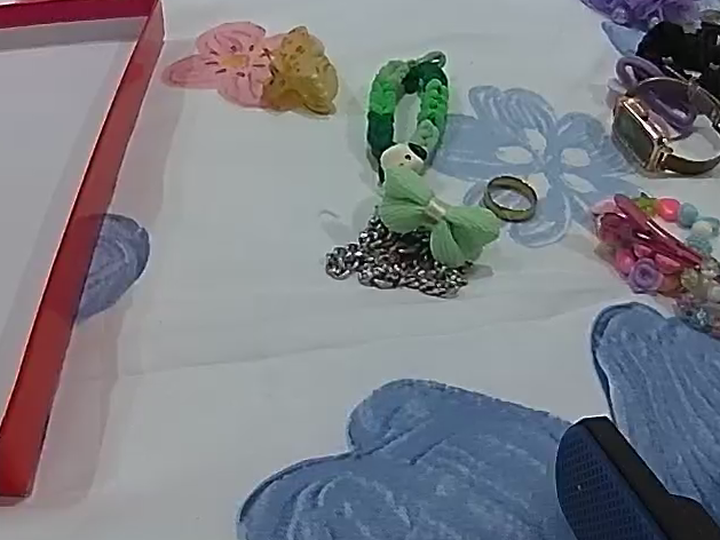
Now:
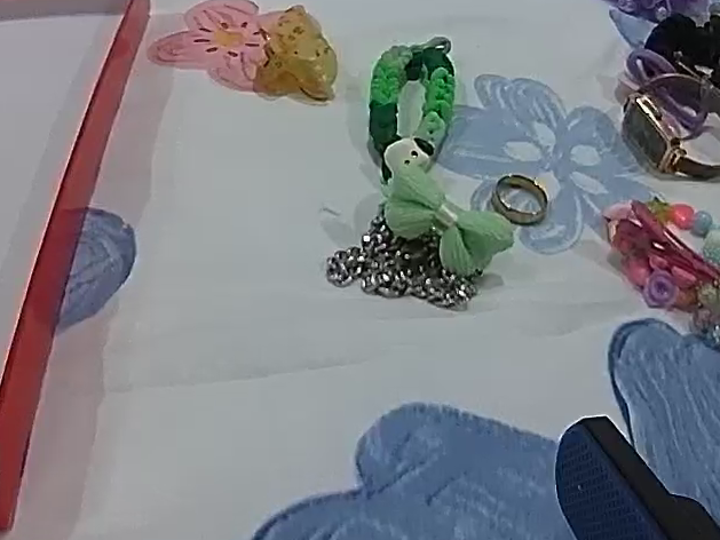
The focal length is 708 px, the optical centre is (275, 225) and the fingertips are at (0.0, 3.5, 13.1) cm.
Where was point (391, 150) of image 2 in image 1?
[386, 155]
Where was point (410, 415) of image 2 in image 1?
[399, 390]
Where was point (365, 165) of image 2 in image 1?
[364, 171]
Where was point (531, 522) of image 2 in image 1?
[509, 480]
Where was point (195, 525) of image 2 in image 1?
[197, 489]
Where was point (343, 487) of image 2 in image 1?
[335, 452]
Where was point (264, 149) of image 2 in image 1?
[269, 159]
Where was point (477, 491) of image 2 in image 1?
[459, 453]
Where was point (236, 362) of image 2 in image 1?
[239, 346]
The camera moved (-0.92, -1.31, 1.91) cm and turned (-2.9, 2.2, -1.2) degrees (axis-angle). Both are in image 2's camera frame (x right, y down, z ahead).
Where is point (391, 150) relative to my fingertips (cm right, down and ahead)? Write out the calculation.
Match in image 1: (386, 155)
Lens distortion: small
Without the rotation = (386, 155) rotated by (2.9, -2.2, 1.2) degrees = (361, 121)
Parallax in x = 361 - 391 = -30 px
Pixels from centre = 361 - 275 = 86 px
Depth = (focal length * move right - pixels from centre * move ahead) / parallax = (708 * (-0.92) - 86 * 1.91) / (-30) = (-651.36 - 164.26) / (-30) = -815.62 / (-30) = 27.2 cm
Right of the camera = (x - centre x) * depth / focal length = (391 - 275) * 27.2 / 708 = 4.5 cm
Down from the camera = (y - centre y) * depth / focal length = (150 - 225) * 27.2 / 708 = -2.9 cm
From the fingertips = (right, down, depth) - fingertips = (4.5, -2.9, 27.2) - (0.0, 3.5, 13.1) = (4.5, -6.4, 14.1) cm
If I closed now, would that point be between the fingertips? no
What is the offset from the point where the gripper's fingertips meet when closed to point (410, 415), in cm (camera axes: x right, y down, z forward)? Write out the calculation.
Match in image 1: (399, 390)
Lens distortion: small
Without the rotation = (399, 390) rotated by (2.9, -2.2, 1.2) degrees = (367, 354)
Parallax in y = 354 - 415 = -61 px
Pixels from centre = 354 - 225 = 129 px
Depth = (focal length * move down - pixels from centre * move ahead) / parallax = (708 * (-1.31) - 129 * 1.91) / (-61) = (-927.48 - 246.39) / (-61) = -1173.87 / (-61) = 19.2 cm
Right of the camera ~ 3.8 cm
Down from the camera ~ 5.4 cm
From the fingertips = (right, down, depth) - fingertips = (3.8, 5.4, 19.2) - (0.0, 3.5, 13.1) = (3.8, 1.9, 6.1) cm
If I closed now, would that point be between the fingertips? no
